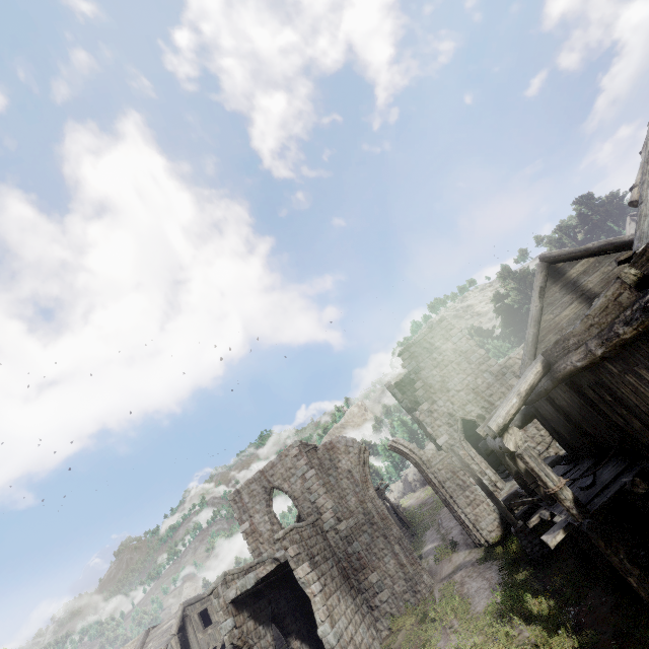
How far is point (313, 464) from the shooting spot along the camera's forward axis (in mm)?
20812

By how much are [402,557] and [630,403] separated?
15.3 m

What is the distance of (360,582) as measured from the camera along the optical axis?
17.4 m

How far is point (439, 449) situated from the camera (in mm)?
22625

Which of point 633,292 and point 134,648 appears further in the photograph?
point 134,648

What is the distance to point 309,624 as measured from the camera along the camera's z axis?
57.0ft

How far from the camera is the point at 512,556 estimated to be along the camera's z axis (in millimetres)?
14141

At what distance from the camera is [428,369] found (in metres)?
21.2

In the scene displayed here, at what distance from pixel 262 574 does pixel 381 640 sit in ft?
23.5

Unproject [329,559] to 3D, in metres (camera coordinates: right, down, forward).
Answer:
(0.24, 12.32, 17.03)

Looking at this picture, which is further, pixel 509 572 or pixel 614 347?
pixel 509 572

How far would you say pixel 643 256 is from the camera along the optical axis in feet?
14.0

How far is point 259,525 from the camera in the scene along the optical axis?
20250 mm

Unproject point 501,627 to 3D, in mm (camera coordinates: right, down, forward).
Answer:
(5675, 9707, 10406)

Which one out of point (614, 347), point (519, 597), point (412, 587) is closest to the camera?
point (614, 347)

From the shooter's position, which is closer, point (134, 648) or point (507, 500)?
point (507, 500)

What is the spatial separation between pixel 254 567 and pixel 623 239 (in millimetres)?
21788

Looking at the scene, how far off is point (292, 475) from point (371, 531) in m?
5.70

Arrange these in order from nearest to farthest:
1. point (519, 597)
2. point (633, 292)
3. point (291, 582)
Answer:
point (633, 292) < point (519, 597) < point (291, 582)

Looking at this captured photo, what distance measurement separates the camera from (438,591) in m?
15.8

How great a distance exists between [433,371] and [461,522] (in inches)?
332

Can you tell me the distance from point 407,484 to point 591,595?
65823 mm

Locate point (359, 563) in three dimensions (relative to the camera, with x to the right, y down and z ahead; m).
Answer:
(1.91, 13.04, 17.72)
